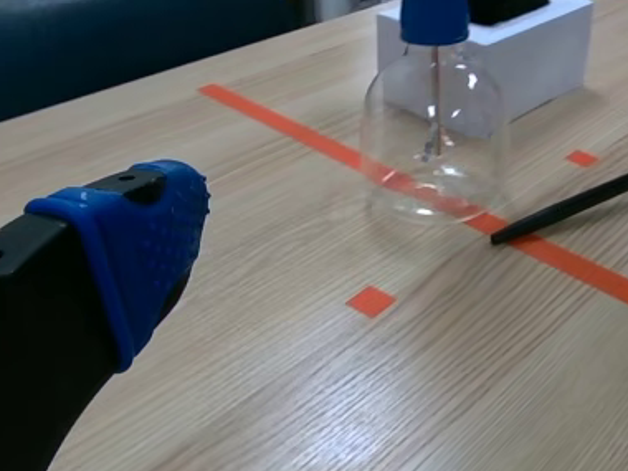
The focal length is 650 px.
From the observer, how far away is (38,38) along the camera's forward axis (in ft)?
2.02

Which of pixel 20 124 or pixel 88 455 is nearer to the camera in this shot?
pixel 88 455

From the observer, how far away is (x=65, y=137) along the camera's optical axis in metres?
0.54

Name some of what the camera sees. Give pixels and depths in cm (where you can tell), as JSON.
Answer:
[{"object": "table", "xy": [366, 453], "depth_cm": 27.1}, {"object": "clear glass flask", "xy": [437, 133]}, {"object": "white box", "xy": [506, 55], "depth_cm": 46.5}]

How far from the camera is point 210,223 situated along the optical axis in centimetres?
42.0

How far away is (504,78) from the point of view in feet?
1.56

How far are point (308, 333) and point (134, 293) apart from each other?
240 millimetres

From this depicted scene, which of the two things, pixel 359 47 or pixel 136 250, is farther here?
pixel 359 47

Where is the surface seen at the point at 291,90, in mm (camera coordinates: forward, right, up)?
(589, -19, 132)

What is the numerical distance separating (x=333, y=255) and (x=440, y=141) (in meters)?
0.09

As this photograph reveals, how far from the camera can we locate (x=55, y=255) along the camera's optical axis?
0.273ft

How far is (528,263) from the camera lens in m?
0.36

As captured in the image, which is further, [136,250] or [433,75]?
[433,75]

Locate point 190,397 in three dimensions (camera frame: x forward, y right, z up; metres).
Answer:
(0.306, -0.054, -0.072)

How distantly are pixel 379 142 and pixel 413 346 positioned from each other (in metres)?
0.13

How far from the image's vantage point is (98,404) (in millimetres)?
308

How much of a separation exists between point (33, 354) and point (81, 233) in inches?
0.62

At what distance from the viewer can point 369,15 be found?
2.489 ft
